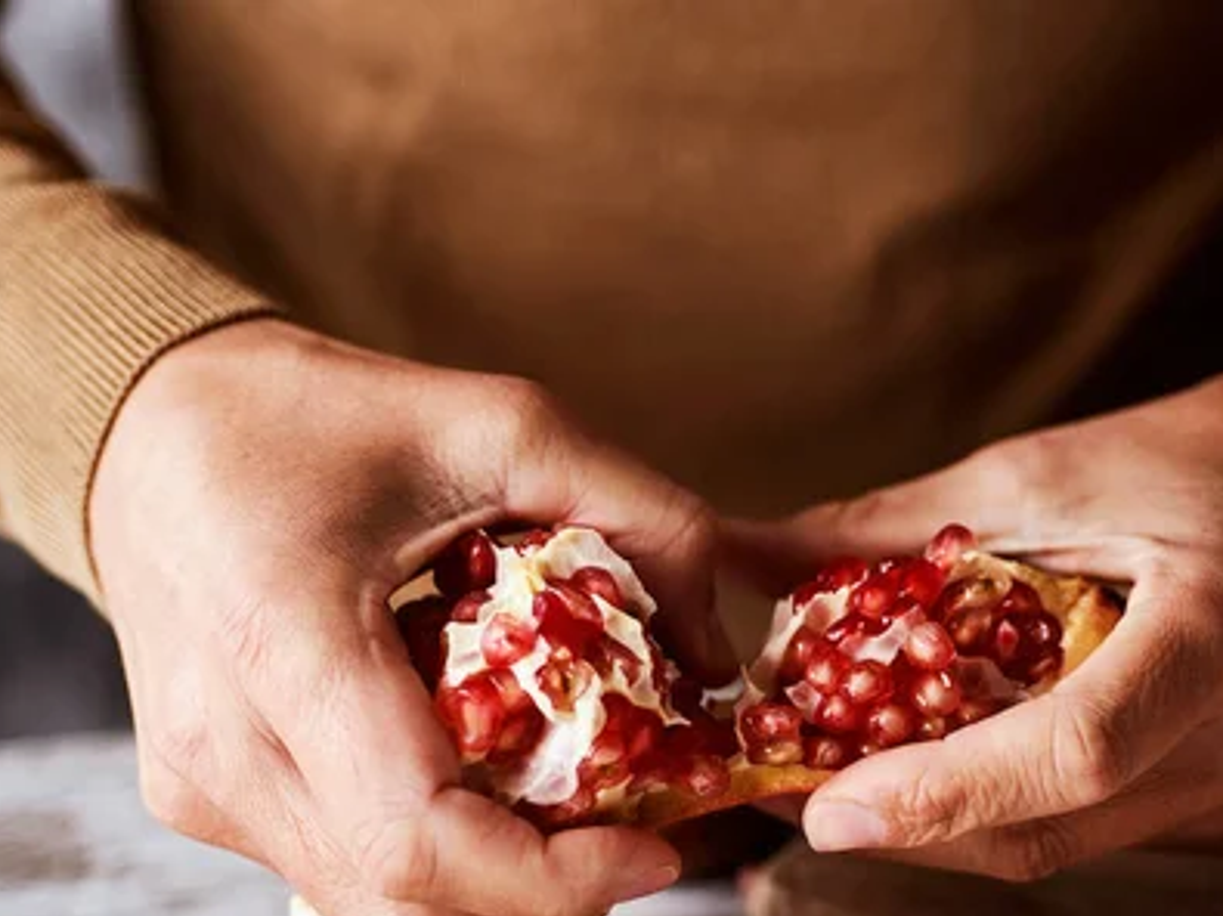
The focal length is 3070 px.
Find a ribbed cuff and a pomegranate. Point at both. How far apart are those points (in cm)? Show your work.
Ribbed cuff: at (82, 357), depth ~ 58.6 cm
Pomegranate: at (794, 713), depth ~ 56.9 cm
Offset across the image ~ 15.1 cm
Depth offset = 58.6 - 56.9 = 1.7 cm
Distance = sqrt(offset across the image**2 + depth offset**2) = sqrt(15.1**2 + 1.7**2) = 15.2 cm
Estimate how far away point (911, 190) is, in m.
0.704
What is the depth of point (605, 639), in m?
0.545
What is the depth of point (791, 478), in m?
0.763
